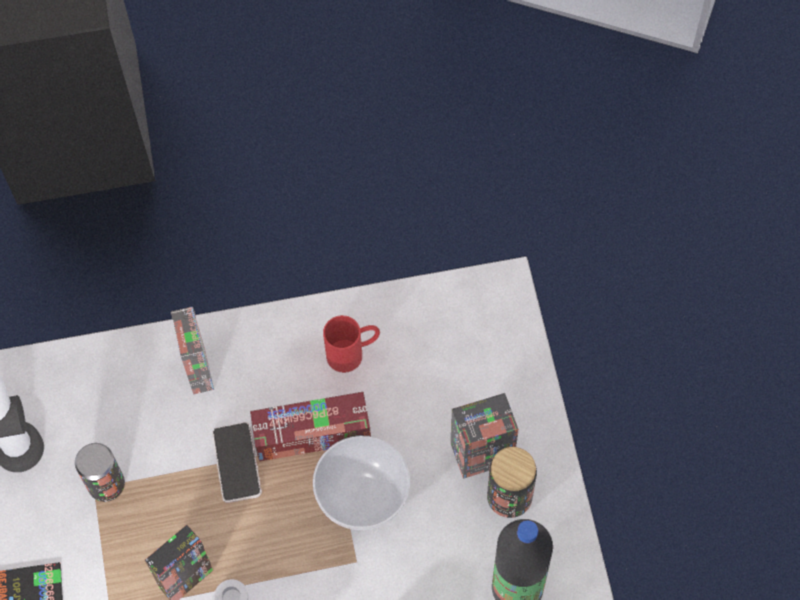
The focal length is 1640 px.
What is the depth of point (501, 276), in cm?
301.4
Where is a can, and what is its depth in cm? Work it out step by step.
Pixel: (99, 472)
Edges: (82, 480), (117, 463)
Apparent size = √((117 − 82)² + (480 − 463)²) = 39 px
Real size ≈ 6.4 cm
Depth = focal length × real size ÷ apparent size = 1640 × 6.4 ÷ 39 = 269.1 cm
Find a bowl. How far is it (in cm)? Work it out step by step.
Pixel: (361, 483)
Edges: (313, 483), (409, 483)
Apparent size = 409 − 313 = 96 px
Real size ≈ 16.4 cm
Depth = focal length × real size ÷ apparent size = 1640 × 16.4 ÷ 96 = 280.2 cm
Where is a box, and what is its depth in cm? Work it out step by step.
Pixel: (308, 425)
Edges: (254, 436), (367, 416)
Apparent size = √((367 − 254)² + (436 − 416)²) = 115 px
Real size ≈ 19.7 cm
Depth = focal length × real size ÷ apparent size = 1640 × 19.7 ÷ 115 = 280.9 cm
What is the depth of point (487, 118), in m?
4.204
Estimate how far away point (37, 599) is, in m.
2.751
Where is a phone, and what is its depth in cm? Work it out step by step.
Pixel: (236, 462)
Edges: (230, 425), (242, 499)
Apparent size = √((242 − 230)² + (499 − 425)²) = 75 px
Real size ≈ 13.7 cm
Depth = focal length × real size ÷ apparent size = 1640 × 13.7 ÷ 75 = 299.6 cm
